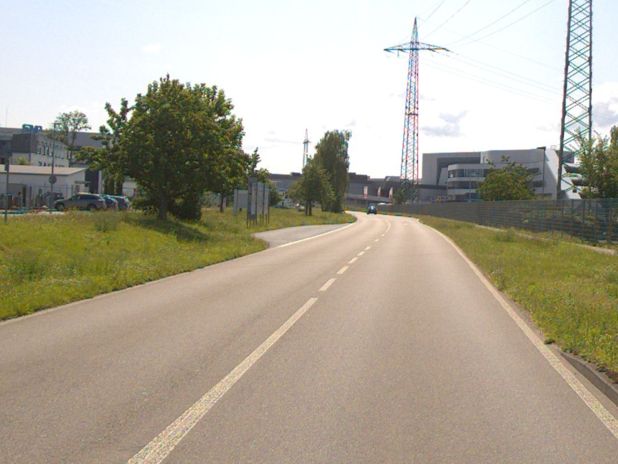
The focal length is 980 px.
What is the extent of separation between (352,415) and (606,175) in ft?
137

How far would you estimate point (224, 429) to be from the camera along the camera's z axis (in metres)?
6.90

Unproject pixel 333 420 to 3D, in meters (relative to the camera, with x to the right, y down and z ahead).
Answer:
(0.18, 1.30, 7.17)

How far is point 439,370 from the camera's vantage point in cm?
932

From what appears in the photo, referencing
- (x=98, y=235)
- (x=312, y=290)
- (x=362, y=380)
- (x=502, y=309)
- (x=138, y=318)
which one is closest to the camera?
(x=362, y=380)

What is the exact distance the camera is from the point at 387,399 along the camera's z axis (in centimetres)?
789

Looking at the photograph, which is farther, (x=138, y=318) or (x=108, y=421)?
(x=138, y=318)

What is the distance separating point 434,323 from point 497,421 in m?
6.11

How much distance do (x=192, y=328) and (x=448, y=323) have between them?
338 centimetres

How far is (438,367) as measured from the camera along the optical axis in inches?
374

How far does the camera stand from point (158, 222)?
127 ft

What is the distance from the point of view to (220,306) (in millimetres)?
15217

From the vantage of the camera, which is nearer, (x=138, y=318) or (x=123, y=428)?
(x=123, y=428)

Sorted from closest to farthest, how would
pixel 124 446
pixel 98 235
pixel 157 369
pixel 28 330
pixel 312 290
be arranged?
1. pixel 124 446
2. pixel 157 369
3. pixel 28 330
4. pixel 312 290
5. pixel 98 235

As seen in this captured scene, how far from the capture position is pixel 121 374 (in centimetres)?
909

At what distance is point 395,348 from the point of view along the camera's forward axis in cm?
1082

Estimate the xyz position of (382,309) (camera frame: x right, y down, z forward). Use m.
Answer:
(1.11, 1.12, 14.88)

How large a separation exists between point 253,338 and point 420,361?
2503 mm

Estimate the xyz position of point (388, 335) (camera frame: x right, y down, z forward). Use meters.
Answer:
(0.98, 1.21, 12.06)

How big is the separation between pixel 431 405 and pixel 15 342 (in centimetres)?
564

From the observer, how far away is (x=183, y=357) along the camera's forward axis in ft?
33.3

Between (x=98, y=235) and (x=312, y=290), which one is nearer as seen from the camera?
(x=312, y=290)

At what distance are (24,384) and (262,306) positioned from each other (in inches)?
270
